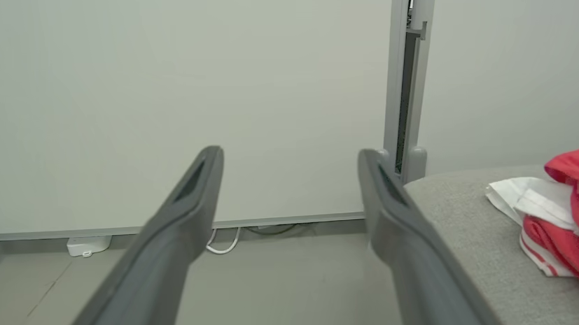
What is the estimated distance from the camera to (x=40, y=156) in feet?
2.37

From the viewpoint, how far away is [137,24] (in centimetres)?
59.9

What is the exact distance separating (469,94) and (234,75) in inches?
18.42

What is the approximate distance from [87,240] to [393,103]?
0.79 meters

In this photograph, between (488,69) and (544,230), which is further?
(488,69)

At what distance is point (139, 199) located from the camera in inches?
30.67

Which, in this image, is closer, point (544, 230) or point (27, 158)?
point (544, 230)

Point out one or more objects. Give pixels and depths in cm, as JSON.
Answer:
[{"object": "grey floor", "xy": [267, 311], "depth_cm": 69.0}, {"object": "pale partition panel", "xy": [163, 66], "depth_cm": 63.4}, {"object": "small white box", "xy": [88, 244], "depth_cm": 84.9}, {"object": "grey upright post", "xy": [399, 32], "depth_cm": 61.4}]

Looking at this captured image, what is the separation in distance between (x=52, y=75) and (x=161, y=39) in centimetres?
22.8

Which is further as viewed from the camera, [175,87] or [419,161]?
[419,161]

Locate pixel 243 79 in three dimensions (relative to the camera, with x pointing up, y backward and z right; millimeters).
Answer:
(160, -651, -90)

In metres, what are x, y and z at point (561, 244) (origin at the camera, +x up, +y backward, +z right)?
(-0.063, -0.256, 0.207)

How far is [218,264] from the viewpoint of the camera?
0.81 m

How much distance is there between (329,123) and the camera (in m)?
0.70

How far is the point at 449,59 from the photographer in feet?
2.09

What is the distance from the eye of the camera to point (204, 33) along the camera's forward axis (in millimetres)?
608

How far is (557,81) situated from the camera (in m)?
0.65

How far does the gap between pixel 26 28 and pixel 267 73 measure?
442 millimetres
